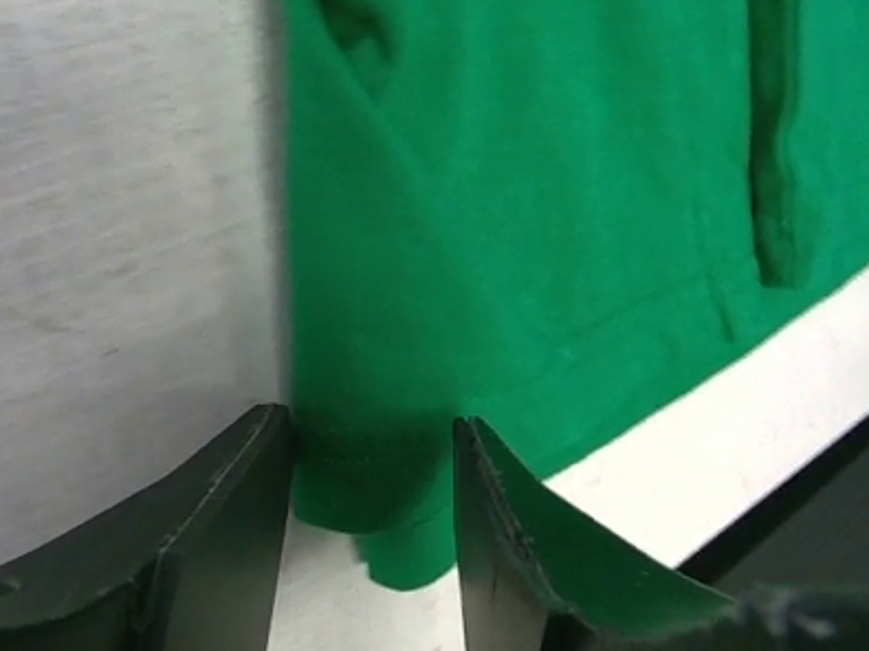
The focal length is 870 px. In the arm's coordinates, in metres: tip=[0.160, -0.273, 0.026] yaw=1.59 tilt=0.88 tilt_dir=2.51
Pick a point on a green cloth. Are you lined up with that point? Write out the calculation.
Green cloth: pixel (636, 58)
Going straight down, the gripper lands at: (366, 432)
Error right in the image ≈ 0.064 m
Error up in the image ≈ 0.065 m
Image right, in the arm's axes = (cos(yaw), sin(yaw)) = (cos(1.59), sin(1.59)) = (-0.019, 1.000)
Image up, in the arm's axes = (-sin(yaw), cos(yaw)) = (-1.000, -0.019)
Move = error right · image right + error up · image up = 0.064 · (-0.019, 1.000) + 0.065 · (-1.000, -0.019) = (-0.066, 0.063) m
Goal = tip + move = (0.160, -0.273) + (-0.066, 0.063) = (0.094, -0.210) m
Length of the move = √((-0.066)² + 0.063²) = 0.091 m
Lined up (within 0.02 m)? 0.091 ≥ 0.02, so no
